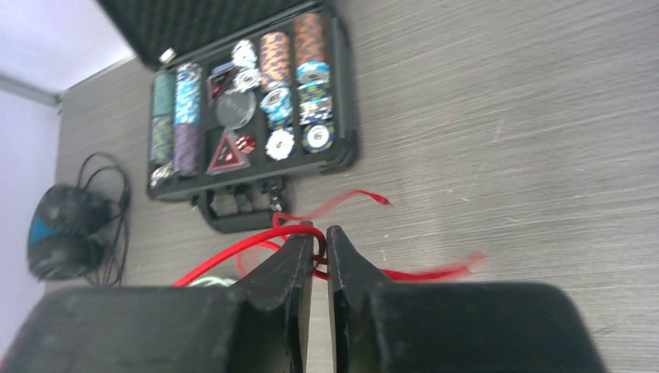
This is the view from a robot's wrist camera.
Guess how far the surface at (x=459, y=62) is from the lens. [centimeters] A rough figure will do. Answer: That's 39 cm.
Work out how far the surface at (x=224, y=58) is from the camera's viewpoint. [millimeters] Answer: About 490 mm from the camera.
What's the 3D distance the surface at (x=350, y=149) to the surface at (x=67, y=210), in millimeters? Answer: Around 489 mm, point to point.
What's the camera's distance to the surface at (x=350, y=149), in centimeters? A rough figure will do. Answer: Close to 39 cm.
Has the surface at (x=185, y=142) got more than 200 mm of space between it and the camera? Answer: yes
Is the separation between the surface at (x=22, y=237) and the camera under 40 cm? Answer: no
